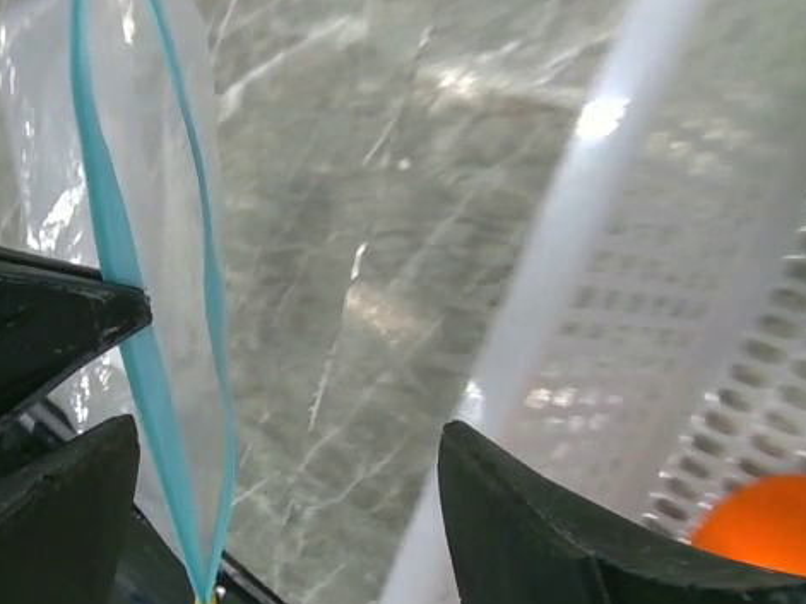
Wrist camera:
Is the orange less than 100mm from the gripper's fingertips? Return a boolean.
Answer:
False
